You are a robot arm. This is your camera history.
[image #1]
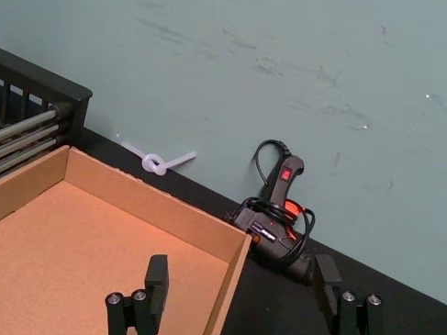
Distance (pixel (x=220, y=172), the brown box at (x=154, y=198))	11 cm
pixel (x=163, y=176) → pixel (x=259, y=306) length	20 cm
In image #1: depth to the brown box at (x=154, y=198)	35 cm
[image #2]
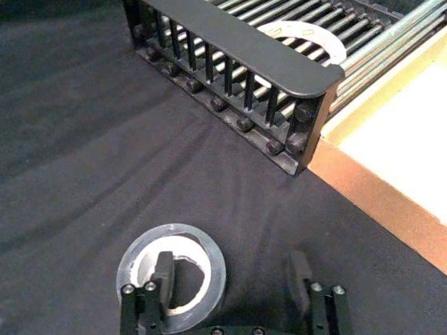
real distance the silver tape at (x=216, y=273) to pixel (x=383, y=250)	11 cm
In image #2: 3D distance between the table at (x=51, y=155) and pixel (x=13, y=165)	3 cm
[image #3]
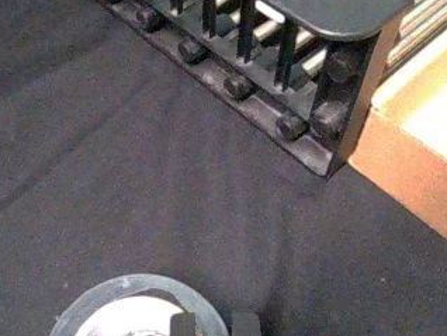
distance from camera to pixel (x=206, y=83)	27 cm
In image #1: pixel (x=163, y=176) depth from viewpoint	44 cm
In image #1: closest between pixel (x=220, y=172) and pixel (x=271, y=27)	pixel (x=271, y=27)
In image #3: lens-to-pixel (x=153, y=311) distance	18 cm
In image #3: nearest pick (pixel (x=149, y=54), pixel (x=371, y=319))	pixel (x=371, y=319)
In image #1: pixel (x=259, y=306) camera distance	32 cm
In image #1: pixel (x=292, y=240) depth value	37 cm
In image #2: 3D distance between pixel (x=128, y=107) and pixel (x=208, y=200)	12 cm
